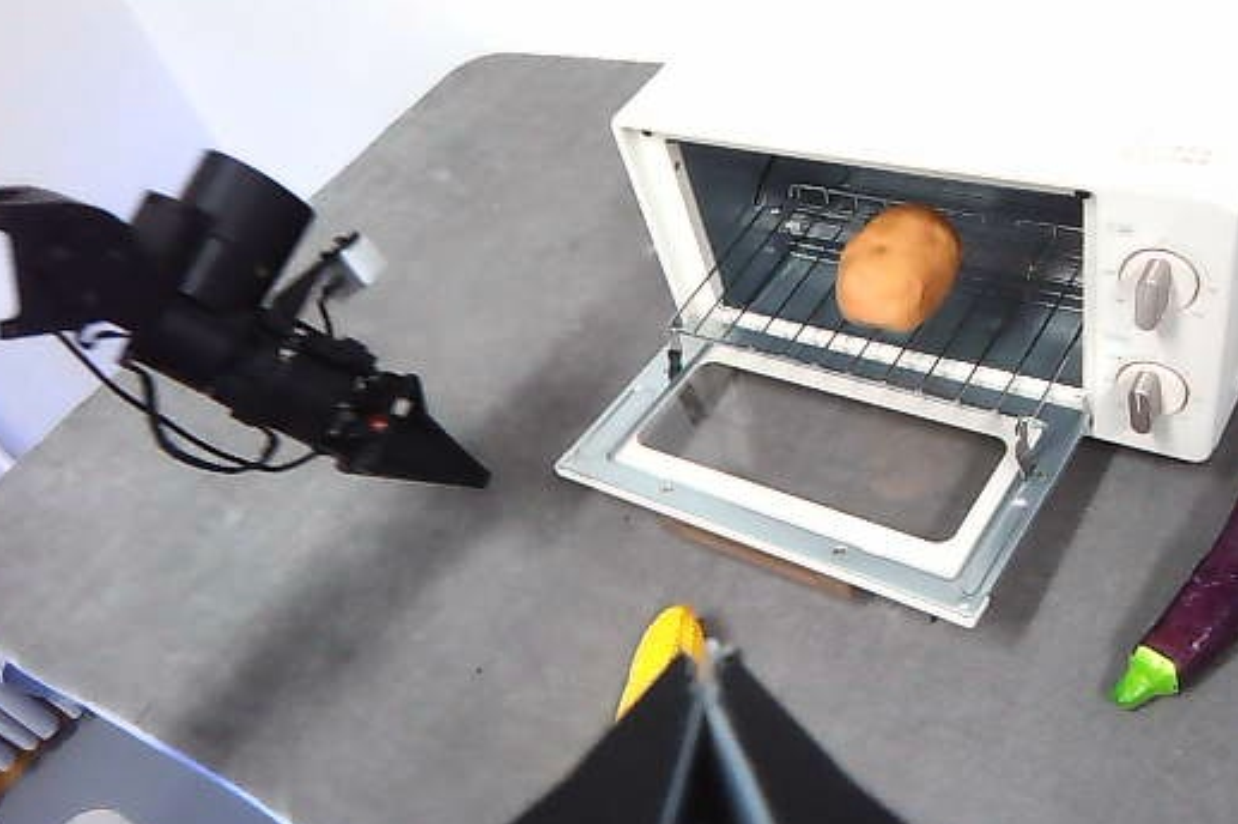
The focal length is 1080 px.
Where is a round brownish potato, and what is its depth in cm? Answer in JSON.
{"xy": [899, 267], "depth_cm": 60.8}
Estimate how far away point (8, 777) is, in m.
1.535
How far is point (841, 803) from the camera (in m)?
0.092
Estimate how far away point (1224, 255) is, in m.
0.492
